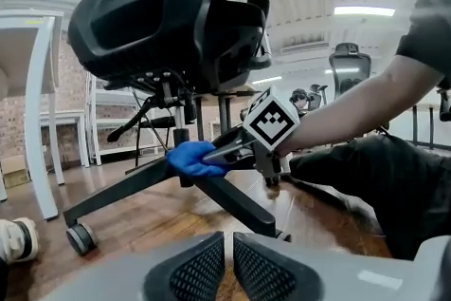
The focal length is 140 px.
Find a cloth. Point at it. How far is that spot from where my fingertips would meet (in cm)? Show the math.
Where the fingertips would meet: at (236, 227), depth ≈ 11.0 cm
Cloth: at (186, 156), depth ≈ 28.6 cm
Ahead = object depth - fingertip depth = 28.6 - 11.0 = 17.6 cm
Right of the fingertips ≈ -9.2 cm
Down from the fingertips ≈ -6.6 cm
Straight-line distance = √(ahead² + right² + down²) = √(17.6² + (-9.2)² + (-6.6)²) = 20.9 cm
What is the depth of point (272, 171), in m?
0.28
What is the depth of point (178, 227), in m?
0.32
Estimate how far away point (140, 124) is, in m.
1.08
